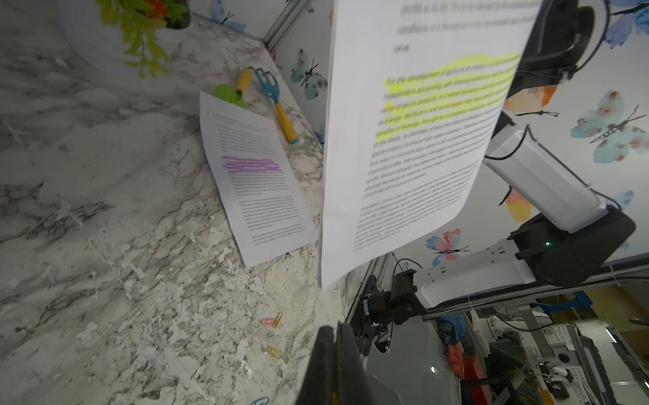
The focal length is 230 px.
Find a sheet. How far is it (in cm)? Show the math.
Position in the image: (269, 217)
Opposite edges: (226, 102), (282, 254)
Size in pixels = sqrt((282 - 226)^2 + (254 - 102)^2) = 162 px
Real size ≈ 30.0 cm
Depth = focal length * real size / size in pixels = 230 * 30.0 / 162 = 42.6 cm
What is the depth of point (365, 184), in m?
0.144
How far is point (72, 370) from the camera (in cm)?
20.2
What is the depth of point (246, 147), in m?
0.472
